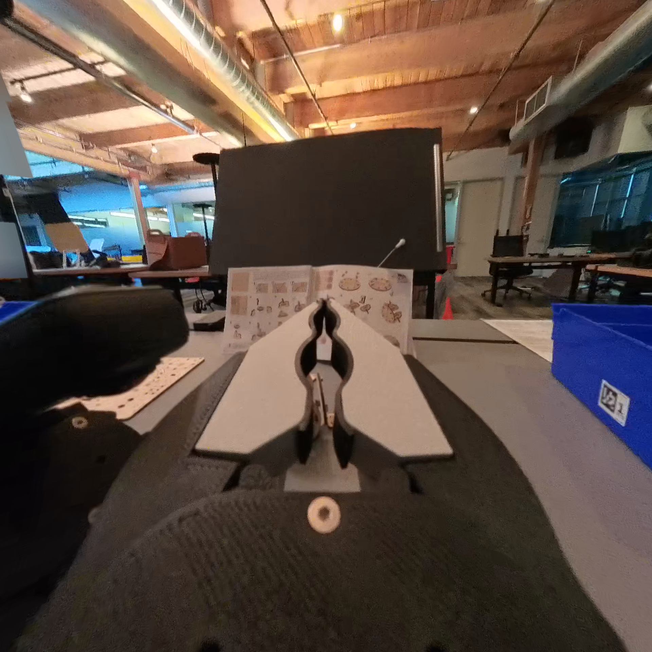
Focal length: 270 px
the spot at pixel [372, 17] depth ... 3.12 meters.
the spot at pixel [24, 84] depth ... 3.91 meters.
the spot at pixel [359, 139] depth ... 0.54 meters.
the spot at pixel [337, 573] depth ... 0.04 meters.
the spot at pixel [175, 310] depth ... 0.09 meters.
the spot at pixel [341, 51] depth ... 3.53 meters.
